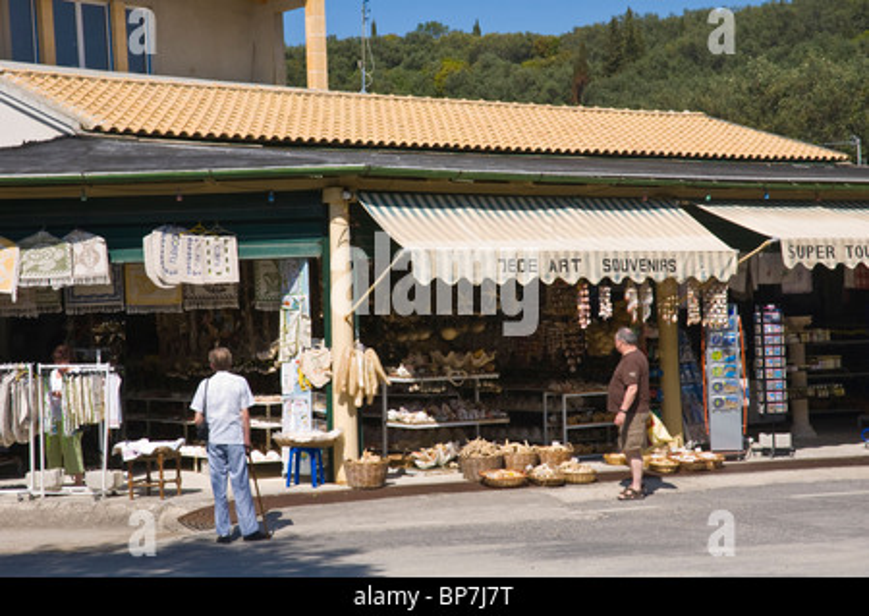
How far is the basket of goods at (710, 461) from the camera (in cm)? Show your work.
Opposite edges: (697, 459), (724, 459)
True size ≈ 35.6 cm
Size in the image = 724 - 697 = 27 px
Focal length ≈ 1140 px
Distance = focal length × true size / size in the image = 1140 × 35.6 / 27 = 1503.1 cm
